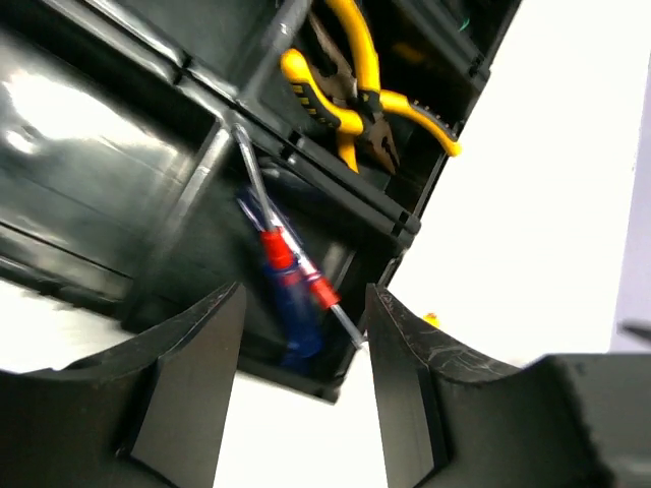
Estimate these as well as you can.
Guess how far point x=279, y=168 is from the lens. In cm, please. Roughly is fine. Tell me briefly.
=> Around 22 centimeters.
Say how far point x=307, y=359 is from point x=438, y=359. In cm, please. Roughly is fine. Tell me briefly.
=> It's about 23 centimeters.
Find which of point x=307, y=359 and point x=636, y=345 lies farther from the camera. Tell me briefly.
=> It's point x=636, y=345.
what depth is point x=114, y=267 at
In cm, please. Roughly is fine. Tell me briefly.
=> About 25 centimeters from the camera.
